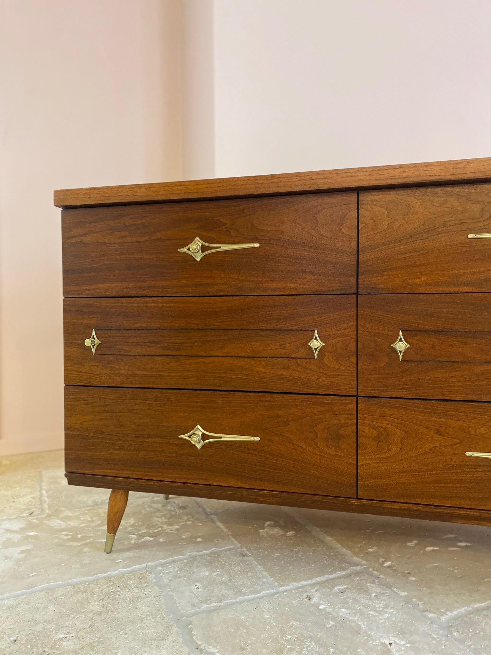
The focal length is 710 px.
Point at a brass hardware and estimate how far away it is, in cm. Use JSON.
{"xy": [216, 247], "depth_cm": 147.6}
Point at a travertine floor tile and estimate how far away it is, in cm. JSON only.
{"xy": [282, 544], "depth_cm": 164.7}
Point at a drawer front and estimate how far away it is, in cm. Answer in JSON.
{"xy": [218, 253], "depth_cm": 147.9}
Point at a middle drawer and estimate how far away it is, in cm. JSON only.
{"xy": [213, 342], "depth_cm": 148.7}
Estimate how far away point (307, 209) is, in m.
1.430
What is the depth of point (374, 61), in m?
2.121
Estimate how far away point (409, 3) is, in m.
2.091
